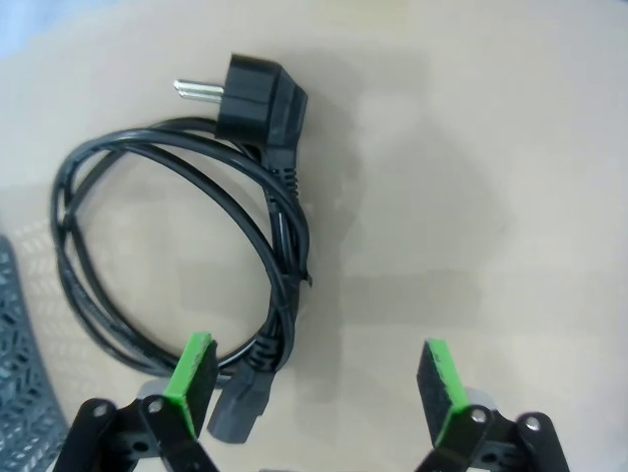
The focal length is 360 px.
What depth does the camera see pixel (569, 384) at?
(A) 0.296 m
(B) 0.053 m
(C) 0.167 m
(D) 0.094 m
C
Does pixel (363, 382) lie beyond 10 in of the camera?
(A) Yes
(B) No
B
